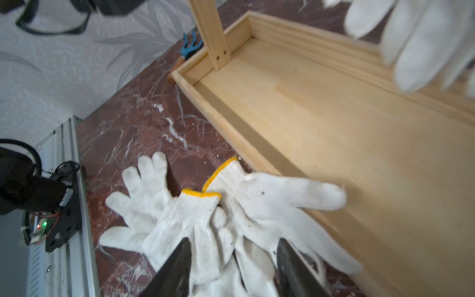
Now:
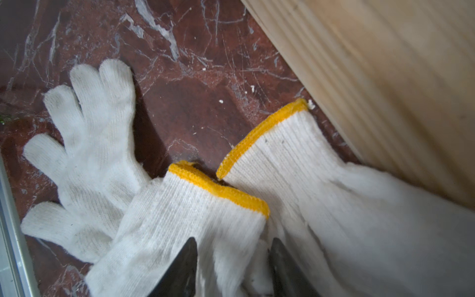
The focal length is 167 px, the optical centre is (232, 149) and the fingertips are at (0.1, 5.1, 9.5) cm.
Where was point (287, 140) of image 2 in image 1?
[229, 171]
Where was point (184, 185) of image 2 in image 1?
[188, 196]
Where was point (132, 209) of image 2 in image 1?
[165, 209]
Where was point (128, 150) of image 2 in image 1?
[164, 186]
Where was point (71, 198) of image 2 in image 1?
[132, 216]
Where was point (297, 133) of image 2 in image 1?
[232, 168]
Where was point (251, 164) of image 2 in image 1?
[215, 183]
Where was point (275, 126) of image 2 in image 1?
[224, 167]
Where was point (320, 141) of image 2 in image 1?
[240, 169]
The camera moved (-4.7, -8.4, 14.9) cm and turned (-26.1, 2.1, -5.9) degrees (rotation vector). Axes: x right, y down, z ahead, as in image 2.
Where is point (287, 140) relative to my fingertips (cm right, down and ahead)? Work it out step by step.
Match in image 1: (229, 171)
Lens distortion: small
Corrected for the turn = (229, 171) rotated by (26.1, -2.1, 5.9) degrees = (224, 92)
Parallax in x = 224 - 287 = -63 px
Pixels from centre = 224 - 232 = -8 px
Depth = (focal length × move right - pixels from centre × move ahead) / parallax = (167 × (-4.7) - (-8) × 14.9) / (-63) = (-784.9 - (-119.2)) / (-63) = -665.7 / (-63) = 10.6 cm
Right of the camera = (x - centre x) × depth / focal length = (287 - 232) × 10.6 / 167 = 3.5 cm
Down from the camera = (y - centre y) × depth / focal length = (140 - 149) × 10.6 / 167 = -0.6 cm
From the fingertips = (right, down, depth) - fingertips = (3.5, -0.6, 10.6) - (0.1, 5.1, 9.5) = (3.4, -5.7, 1.1) cm
Between the fingers? no
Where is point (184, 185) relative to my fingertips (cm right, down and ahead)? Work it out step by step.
Match in image 1: (188, 196)
Lens distortion: small, but non-square pixels can throw off triangulation
Depth ≈ 11.1 cm
Right of the camera ≈ -3.2 cm
Down from the camera ≈ 2.2 cm
From the fingertips = (right, down, depth) - fingertips = (-3.2, 2.2, 11.1) - (0.1, 5.1, 9.5) = (-3.3, -2.9, 1.6) cm
Between the fingers? no
